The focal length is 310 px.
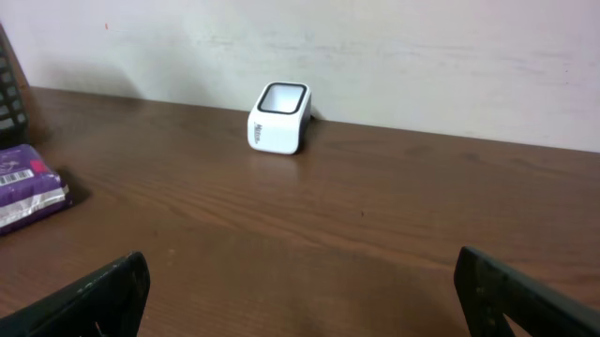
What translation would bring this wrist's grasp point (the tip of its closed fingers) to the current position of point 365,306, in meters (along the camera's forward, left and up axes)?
(0.171, -0.060, -0.088)

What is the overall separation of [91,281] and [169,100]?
732mm

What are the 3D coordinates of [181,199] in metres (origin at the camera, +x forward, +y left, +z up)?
(0.398, 0.152, -0.043)

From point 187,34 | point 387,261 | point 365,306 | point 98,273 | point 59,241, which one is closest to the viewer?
point 98,273

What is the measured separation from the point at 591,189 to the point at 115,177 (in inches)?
26.31

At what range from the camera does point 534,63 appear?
1.524 feet

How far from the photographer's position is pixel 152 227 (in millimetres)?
352

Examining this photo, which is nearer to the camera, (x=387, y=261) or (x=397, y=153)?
(x=387, y=261)

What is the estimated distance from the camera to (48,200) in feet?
1.196

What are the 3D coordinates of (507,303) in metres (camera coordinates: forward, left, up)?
(0.074, -0.052, -0.034)

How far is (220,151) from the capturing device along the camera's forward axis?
1.686ft

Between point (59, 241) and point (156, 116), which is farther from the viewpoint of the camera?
point (156, 116)

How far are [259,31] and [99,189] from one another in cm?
38.6

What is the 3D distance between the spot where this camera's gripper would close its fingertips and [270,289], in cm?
20.3

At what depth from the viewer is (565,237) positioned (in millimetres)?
333

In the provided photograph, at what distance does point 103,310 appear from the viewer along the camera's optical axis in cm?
7.4

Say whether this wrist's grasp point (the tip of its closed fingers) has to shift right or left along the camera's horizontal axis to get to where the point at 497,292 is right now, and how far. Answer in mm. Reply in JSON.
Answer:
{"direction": "right", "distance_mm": 52}

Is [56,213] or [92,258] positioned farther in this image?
[56,213]

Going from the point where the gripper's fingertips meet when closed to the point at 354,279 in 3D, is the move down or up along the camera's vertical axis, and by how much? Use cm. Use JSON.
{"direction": "down", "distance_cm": 7.3}

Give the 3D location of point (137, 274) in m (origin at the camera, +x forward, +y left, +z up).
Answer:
(0.088, 0.047, -0.031)

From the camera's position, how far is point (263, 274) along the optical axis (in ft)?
0.967

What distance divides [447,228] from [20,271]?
0.452m

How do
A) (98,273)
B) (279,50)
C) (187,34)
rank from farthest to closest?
(187,34)
(279,50)
(98,273)

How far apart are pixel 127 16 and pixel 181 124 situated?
0.276 metres

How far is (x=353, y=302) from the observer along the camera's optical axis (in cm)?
26.9

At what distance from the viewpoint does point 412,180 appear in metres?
0.437

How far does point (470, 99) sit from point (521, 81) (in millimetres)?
75
